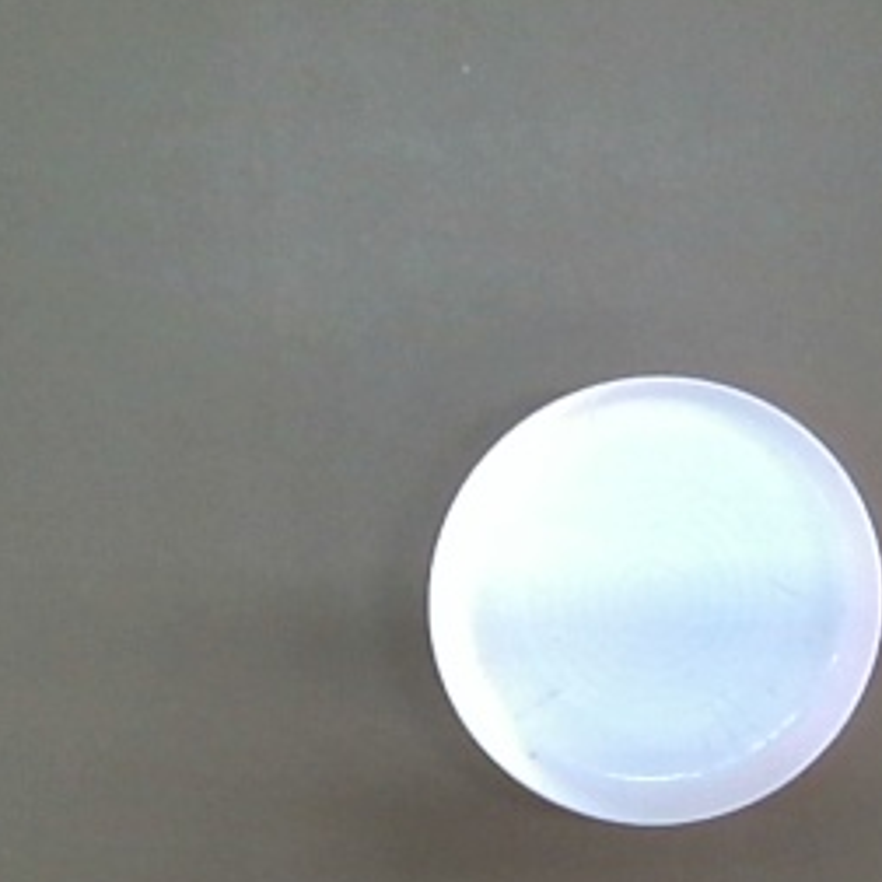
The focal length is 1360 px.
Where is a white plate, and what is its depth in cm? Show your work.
Location: (656, 603)
Opposite edges: (432, 602), (880, 602)
Size in pixels = 880 - 432 = 448 px
Real size ≈ 18.4 cm
Distance = focal length × real size / size in pixels = 1360 × 18.4 / 448 = 55.9 cm
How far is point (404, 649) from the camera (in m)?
0.571
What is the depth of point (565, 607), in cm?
56.5
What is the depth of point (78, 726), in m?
0.576
